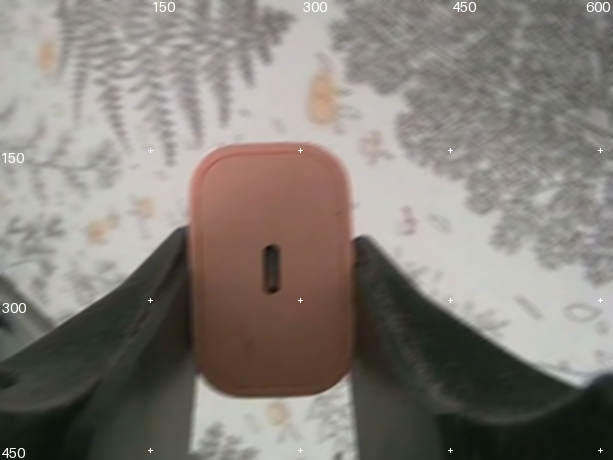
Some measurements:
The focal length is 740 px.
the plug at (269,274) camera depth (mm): 126
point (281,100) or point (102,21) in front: point (281,100)
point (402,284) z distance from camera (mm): 115
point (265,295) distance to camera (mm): 126
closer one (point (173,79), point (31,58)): point (173,79)
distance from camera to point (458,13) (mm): 220
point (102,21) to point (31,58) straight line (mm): 68
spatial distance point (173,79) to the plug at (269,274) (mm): 202
